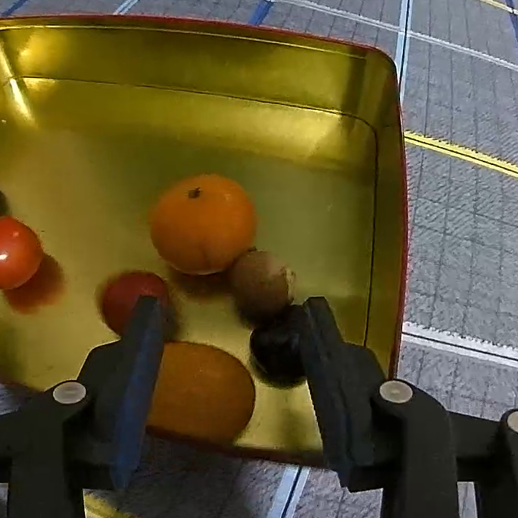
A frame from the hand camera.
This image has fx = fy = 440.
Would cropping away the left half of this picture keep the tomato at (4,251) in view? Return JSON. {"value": "no"}
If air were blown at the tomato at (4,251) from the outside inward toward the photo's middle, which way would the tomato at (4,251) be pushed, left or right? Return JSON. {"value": "right"}
